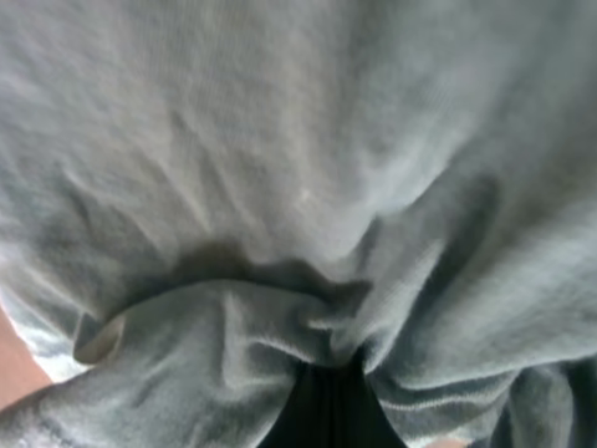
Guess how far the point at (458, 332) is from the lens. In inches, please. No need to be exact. 3 inches
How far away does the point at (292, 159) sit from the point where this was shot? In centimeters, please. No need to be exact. 7 centimeters
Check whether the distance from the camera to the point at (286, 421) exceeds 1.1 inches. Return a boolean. true
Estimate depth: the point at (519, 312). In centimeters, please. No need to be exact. 8 centimeters
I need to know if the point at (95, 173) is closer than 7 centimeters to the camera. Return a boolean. false
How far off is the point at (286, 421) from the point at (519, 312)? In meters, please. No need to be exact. 0.05 meters
